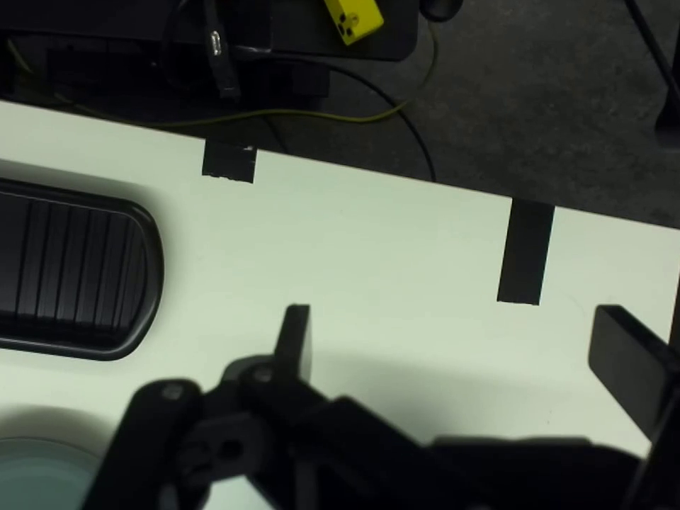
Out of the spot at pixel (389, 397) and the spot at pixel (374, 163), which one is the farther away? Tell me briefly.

The spot at pixel (374, 163).

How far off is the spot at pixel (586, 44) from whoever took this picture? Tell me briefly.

Maybe 52.7 inches.

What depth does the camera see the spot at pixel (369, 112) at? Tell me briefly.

Roughly 51.1 inches from the viewpoint.

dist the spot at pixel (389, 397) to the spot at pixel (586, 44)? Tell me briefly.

I get 47.2 inches.

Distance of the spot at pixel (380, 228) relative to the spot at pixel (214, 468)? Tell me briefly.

About 17.0 inches.

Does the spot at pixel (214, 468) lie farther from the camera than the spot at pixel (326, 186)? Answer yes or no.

No.

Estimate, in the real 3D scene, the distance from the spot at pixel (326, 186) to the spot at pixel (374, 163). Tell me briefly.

Best guess: 32.5 inches.

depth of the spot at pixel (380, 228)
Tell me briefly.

21.0 inches or so.

